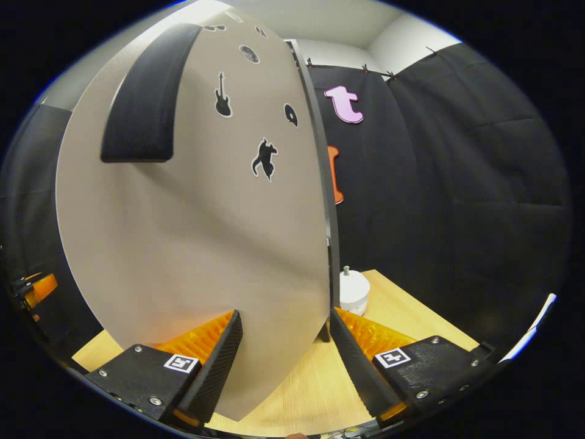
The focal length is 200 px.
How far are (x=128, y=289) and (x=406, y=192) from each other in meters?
1.102

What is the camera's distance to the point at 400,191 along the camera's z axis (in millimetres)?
901

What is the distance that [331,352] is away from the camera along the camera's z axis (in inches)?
15.70

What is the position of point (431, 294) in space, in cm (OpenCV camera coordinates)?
(77.7, 45.8, 79.2)

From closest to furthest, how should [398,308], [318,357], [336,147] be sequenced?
[318,357], [398,308], [336,147]

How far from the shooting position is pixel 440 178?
2.453 ft

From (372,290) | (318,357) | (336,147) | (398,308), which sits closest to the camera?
(318,357)

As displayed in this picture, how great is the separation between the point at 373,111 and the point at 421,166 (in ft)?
1.436

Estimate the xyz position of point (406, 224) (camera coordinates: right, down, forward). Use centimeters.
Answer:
(61.0, 2.4, 91.0)

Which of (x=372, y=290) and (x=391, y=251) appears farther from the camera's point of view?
(x=391, y=251)

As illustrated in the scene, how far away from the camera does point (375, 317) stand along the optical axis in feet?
1.687

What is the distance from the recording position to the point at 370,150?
885mm

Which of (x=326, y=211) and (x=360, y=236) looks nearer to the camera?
(x=326, y=211)

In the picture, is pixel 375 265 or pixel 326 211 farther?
pixel 375 265

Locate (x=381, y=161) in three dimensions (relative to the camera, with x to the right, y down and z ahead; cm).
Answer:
(46.5, -34.0, 89.1)

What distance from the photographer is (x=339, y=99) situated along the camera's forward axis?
2.795 ft

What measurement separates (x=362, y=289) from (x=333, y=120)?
34.35 inches

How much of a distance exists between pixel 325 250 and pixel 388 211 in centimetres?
67.0

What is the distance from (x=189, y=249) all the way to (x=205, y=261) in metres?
0.017

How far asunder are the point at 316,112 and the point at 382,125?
742mm

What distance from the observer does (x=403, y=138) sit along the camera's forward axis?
0.892m

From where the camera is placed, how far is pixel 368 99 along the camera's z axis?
2.873 feet

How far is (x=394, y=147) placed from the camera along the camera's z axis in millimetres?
892
